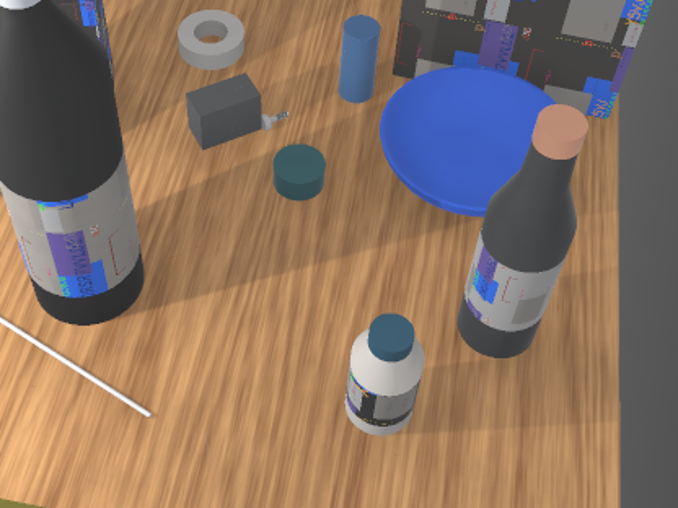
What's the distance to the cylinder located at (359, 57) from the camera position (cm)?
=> 89.9
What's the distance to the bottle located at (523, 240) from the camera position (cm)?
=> 68.3
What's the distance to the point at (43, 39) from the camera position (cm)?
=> 58.7
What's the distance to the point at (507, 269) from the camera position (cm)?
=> 70.8
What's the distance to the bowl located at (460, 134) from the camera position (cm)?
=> 92.5
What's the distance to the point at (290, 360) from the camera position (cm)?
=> 78.7
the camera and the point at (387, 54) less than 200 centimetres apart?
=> yep
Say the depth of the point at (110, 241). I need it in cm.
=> 72.7
